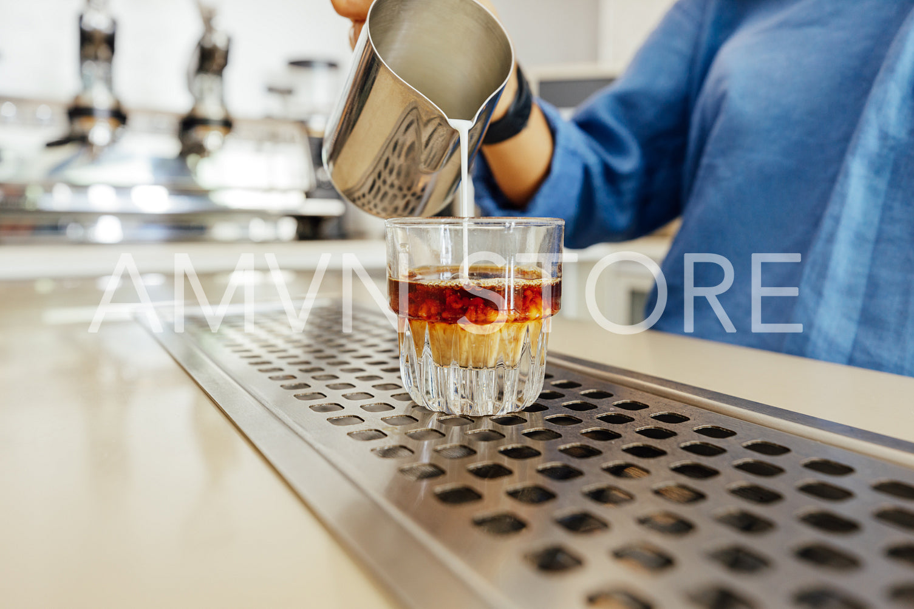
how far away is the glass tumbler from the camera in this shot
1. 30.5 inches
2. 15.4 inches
2. 15.4 inches
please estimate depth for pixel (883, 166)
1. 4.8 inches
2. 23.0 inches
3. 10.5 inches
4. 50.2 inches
2. 23.0 inches
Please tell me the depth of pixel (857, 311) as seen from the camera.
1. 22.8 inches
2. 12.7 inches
1. 22.8 inches
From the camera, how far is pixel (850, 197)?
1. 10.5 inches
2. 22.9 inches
2. 22.9 inches
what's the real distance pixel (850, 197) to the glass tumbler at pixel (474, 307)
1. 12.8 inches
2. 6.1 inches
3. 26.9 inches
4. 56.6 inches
1. 12.8 inches
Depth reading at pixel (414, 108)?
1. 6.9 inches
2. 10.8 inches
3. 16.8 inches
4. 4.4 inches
3. 16.8 inches
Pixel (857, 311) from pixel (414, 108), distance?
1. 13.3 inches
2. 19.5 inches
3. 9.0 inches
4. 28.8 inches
1. 13.3 inches
